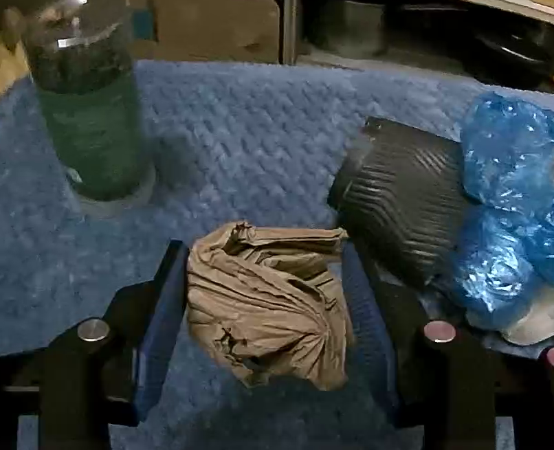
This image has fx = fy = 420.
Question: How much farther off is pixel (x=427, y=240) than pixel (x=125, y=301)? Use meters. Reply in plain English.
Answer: My estimate is 0.105 meters.

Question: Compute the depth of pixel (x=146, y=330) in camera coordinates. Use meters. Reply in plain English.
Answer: It's roughly 0.080 meters from the lens.

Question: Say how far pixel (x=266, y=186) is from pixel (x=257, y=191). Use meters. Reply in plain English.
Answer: It's about 0.007 meters.

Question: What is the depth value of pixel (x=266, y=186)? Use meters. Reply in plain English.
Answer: Roughly 0.273 meters.

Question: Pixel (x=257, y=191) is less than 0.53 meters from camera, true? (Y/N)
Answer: Y

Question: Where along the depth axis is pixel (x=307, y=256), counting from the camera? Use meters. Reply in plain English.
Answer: 0.121 meters from the camera.

